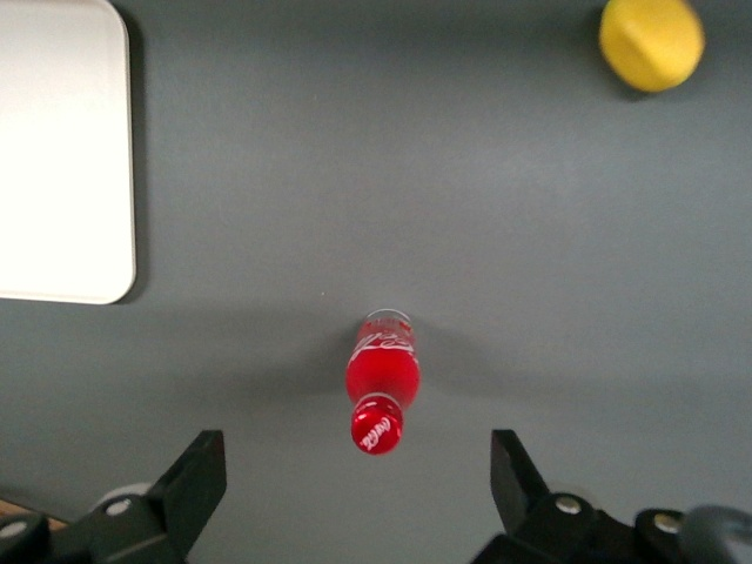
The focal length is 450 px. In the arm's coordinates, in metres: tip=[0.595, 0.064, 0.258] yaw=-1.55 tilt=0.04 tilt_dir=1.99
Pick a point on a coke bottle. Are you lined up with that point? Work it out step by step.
Coke bottle: pixel (382, 394)
Spot straight below the gripper: (381, 300)
Offset right in the picture ≈ 0.005 m
Offset up in the picture ≈ -0.026 m
Picture right, in the arm's axes = (cos(yaw), sin(yaw)) = (cos(-1.55), sin(-1.55)) = (0.021, -1.000)
Picture up, in the arm's axes = (-sin(yaw), cos(yaw)) = (1.000, 0.021)
Move = offset right × picture right + offset up × picture up = 0.005 × (0.021, -1.000) + (-0.026) × (1.000, 0.021) = (-0.026, -0.006) m
Target = tip + move = (0.595, 0.064) + (-0.026, -0.006) = (0.569, 0.058) m
Length of the move = √((-0.026)² + (-0.006)²) = 0.027 m
Lined up (within 0.02 m)? 0.027 ≥ 0.02, so no
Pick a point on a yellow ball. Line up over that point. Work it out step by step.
Yellow ball: pixel (651, 41)
Spot straight below the gripper: (381, 300)
Offset right in the picture ≈ 0.204 m
Offset up in the picture ≈ 0.201 m
Picture right, in the arm's axes = (cos(yaw), sin(yaw)) = (cos(-1.55), sin(-1.55)) = (0.021, -1.000)
Picture up, in the arm's axes = (-sin(yaw), cos(yaw)) = (1.000, 0.021)
Move = offset right × picture right + offset up × picture up = 0.204 × (0.021, -1.000) + 0.201 × (1.000, 0.021) = (0.205, -0.200) m
Target = tip + move = (0.595, 0.064) + (0.205, -0.200) = (0.800, -0.136) m
Length of the move = √(0.205² + (-0.200)²) = 0.286 m
Already lined up (within 0.02 m)? 0.286 ≥ 0.02, so no
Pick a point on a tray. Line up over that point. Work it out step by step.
Tray: pixel (66, 148)
Spot straight below the gripper: (381, 300)
Offset right in the picture ≈ -0.280 m
Offset up in the picture ≈ 0.142 m
Picture right, in the arm's axes = (cos(yaw), sin(yaw)) = (cos(-1.55), sin(-1.55)) = (0.021, -1.000)
Picture up, in the arm's axes = (-sin(yaw), cos(yaw)) = (1.000, 0.021)
Move = offset right × picture right + offset up × picture up = -0.280 × (0.021, -1.000) + 0.142 × (1.000, 0.021) = (0.136, 0.283) m
Target = tip + move = (0.595, 0.064) + (0.136, 0.283) = (0.731, 0.347) m
Length of the move = √(0.136² + 0.283²) = 0.314 m
Already lined up (within 0.02 m)? 0.314 ≥ 0.02, so no
